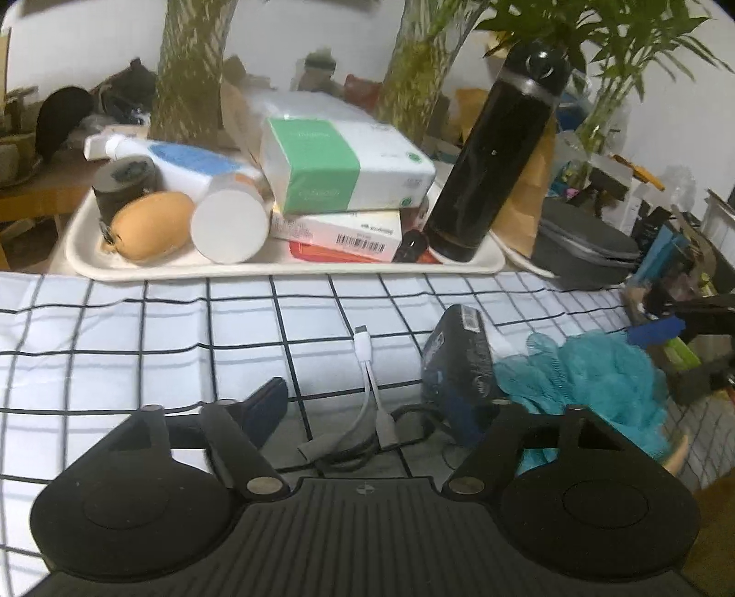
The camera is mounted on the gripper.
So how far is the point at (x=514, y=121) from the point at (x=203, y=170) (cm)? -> 27.1cm
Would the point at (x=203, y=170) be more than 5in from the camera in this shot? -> yes
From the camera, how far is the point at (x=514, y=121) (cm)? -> 24.9cm
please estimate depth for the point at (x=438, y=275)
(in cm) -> 31.5cm
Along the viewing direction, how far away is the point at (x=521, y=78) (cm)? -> 22.2cm
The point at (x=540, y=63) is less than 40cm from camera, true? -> yes
